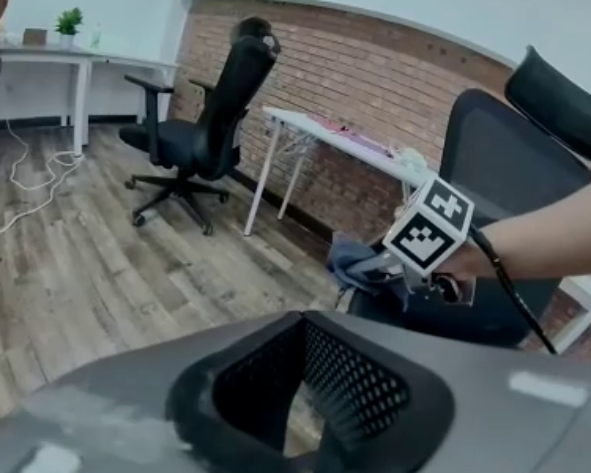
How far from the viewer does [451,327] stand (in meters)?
0.46

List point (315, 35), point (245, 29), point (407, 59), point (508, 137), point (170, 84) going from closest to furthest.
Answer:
point (508, 137) → point (245, 29) → point (407, 59) → point (315, 35) → point (170, 84)

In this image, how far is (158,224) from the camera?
117.4cm

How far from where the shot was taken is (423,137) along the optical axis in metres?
1.05

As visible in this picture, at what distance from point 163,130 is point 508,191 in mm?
1378

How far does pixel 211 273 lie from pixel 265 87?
1.27m

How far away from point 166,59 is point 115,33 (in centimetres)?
53.3

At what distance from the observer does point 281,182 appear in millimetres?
1629

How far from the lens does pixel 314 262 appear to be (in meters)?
1.38

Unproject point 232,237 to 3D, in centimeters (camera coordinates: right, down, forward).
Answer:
(-35.4, 1.0, 131.1)

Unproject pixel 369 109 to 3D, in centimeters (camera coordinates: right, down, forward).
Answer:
(41.5, -68.9, 114.4)

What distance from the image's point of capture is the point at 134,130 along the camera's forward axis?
91.6 cm

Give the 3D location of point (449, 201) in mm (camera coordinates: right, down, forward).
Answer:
(174, -35, 236)

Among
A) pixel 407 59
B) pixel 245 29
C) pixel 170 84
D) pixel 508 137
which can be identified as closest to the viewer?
pixel 508 137

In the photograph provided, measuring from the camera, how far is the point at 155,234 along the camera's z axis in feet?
3.67

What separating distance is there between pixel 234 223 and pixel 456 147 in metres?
1.24

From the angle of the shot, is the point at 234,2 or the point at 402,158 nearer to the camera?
the point at 402,158

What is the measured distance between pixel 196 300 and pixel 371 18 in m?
1.67

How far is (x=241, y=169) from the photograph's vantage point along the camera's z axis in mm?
1792

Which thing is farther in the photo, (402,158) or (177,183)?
(177,183)

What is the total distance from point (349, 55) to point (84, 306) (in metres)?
1.74

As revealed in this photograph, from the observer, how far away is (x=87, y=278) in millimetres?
792

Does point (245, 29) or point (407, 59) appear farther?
point (407, 59)
